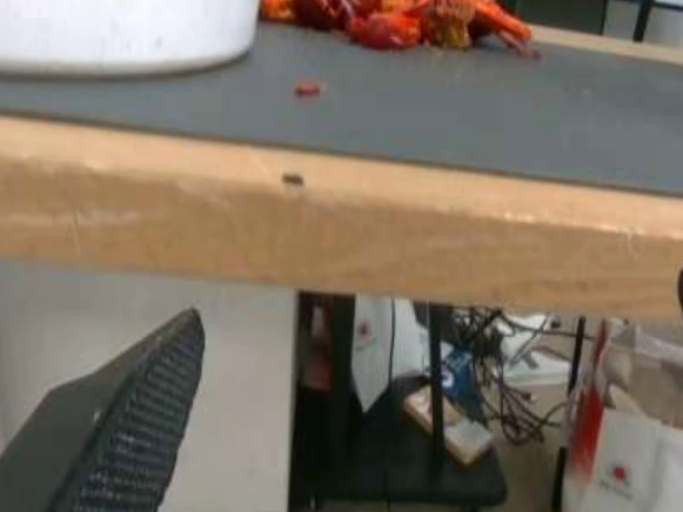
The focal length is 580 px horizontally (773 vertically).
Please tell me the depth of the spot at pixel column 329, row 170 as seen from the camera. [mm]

approx. 168mm

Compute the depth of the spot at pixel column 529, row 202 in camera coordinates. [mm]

approx. 164mm

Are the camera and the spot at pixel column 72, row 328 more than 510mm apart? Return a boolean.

true

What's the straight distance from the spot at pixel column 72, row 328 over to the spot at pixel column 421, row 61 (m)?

approx. 0.761m

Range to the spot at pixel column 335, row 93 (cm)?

approx. 24.4cm

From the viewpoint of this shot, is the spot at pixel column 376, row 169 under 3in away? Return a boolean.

false

